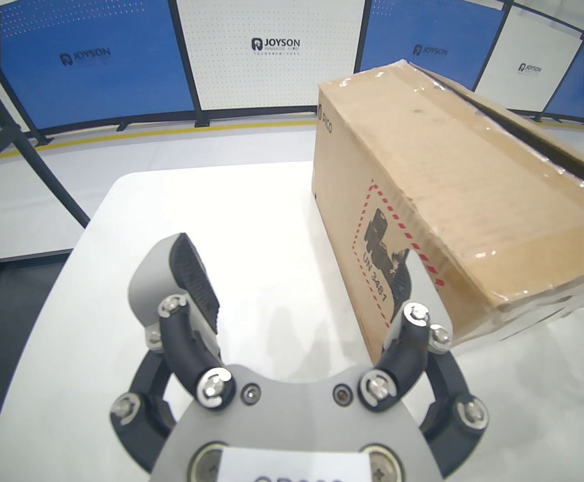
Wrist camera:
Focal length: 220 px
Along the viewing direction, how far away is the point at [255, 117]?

2.21 metres

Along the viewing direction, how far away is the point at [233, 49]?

1.71 metres

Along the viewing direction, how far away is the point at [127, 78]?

1.68 metres

